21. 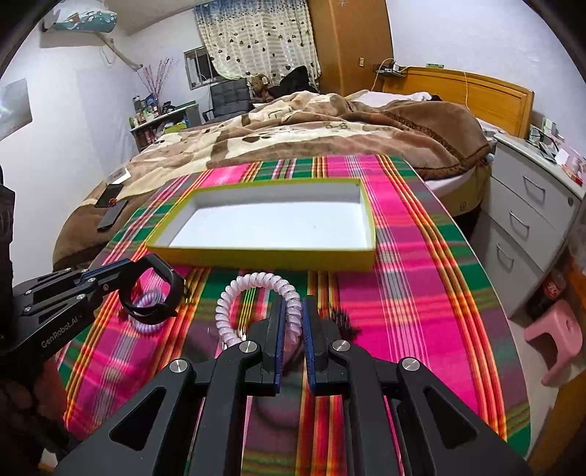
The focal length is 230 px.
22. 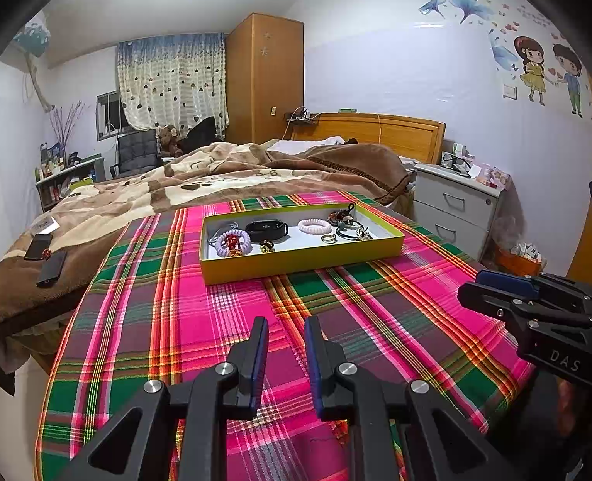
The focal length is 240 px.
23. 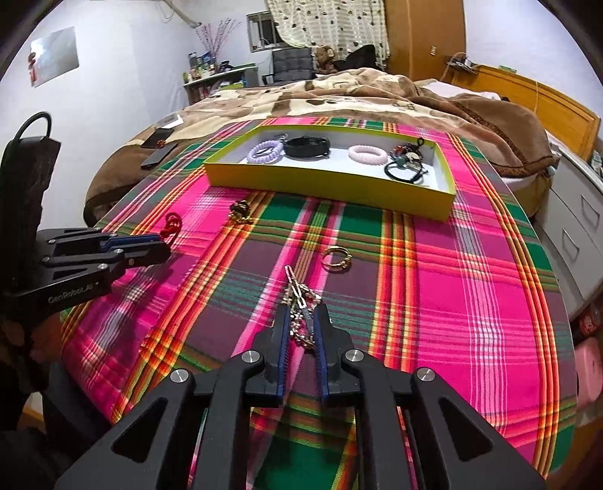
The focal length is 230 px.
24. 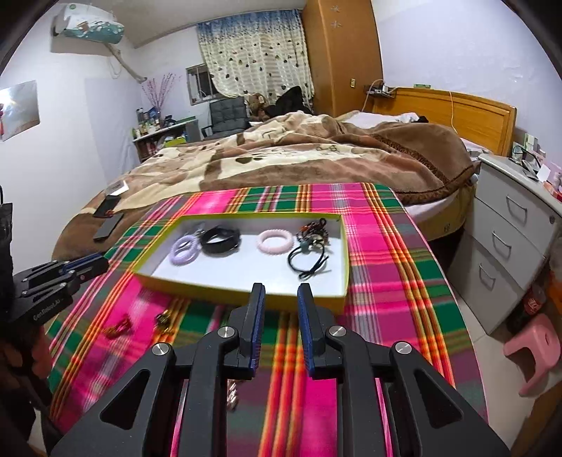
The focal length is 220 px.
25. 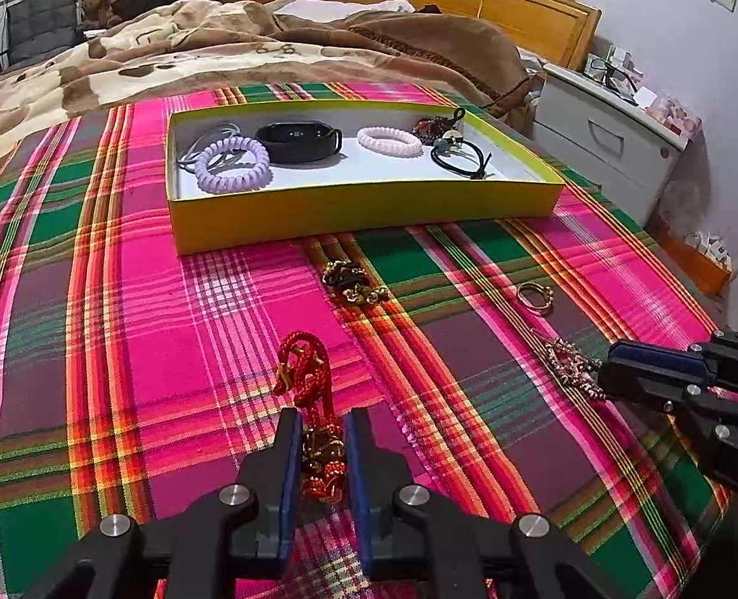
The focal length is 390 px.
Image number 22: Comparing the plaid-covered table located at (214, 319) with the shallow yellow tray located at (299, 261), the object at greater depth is the shallow yellow tray.
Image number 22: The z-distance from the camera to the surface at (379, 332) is 0.20 m.
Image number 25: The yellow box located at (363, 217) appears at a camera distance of 0.22 m.
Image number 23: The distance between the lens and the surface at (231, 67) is 1.90 m.
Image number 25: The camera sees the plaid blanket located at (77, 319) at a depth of 0.15 m.
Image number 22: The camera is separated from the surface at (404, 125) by 1.27 m.
